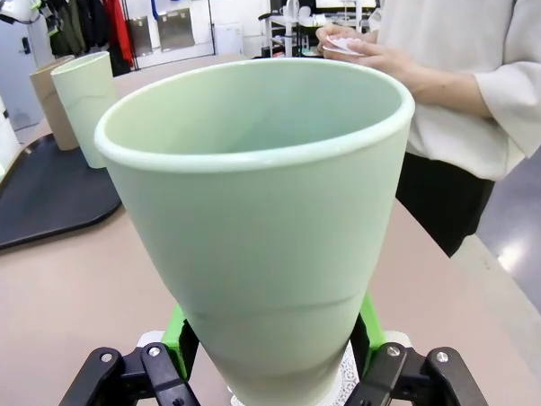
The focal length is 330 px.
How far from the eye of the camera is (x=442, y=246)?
598mm

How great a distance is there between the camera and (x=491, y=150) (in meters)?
0.423

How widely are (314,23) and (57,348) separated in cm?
287.4

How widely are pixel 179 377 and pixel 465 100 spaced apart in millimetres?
475

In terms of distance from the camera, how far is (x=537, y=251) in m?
1.323

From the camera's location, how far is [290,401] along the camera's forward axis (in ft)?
0.409

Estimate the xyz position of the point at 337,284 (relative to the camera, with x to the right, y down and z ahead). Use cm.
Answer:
(1.6, 2.0, 7.7)

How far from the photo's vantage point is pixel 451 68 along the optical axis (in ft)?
1.349

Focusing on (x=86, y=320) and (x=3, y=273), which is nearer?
(x=86, y=320)

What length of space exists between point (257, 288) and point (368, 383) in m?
0.046

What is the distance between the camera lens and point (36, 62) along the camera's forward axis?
2751 mm

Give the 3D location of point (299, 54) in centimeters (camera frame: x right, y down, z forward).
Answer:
(26.9, -137.1, 277.7)

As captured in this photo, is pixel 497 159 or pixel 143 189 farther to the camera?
pixel 497 159

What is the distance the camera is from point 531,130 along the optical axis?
1.158 feet

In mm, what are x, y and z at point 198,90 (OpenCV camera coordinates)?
(-24, -38, 102)

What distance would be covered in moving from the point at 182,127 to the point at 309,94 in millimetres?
43

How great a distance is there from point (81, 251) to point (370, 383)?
0.323 meters

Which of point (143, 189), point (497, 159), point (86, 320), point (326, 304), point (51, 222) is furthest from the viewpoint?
point (497, 159)

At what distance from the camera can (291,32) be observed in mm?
2685

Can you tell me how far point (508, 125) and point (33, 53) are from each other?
410.4cm

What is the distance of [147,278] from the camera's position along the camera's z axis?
277 mm

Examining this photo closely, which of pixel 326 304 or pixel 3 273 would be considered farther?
pixel 3 273

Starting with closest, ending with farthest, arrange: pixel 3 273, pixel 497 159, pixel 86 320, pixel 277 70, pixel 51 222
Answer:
pixel 277 70, pixel 86 320, pixel 3 273, pixel 51 222, pixel 497 159
